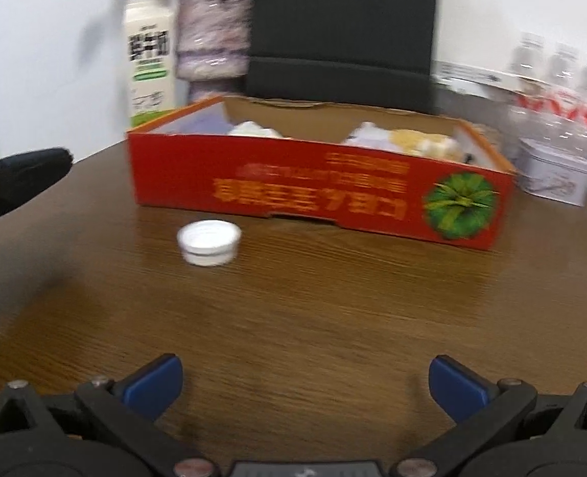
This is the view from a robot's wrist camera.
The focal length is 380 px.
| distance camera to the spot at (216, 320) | 20.8 cm |
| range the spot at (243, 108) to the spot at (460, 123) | 28.8 cm |
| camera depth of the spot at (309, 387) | 16.8 cm |
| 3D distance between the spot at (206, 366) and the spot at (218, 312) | 4.2 cm |
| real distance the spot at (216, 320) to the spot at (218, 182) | 13.9 cm |
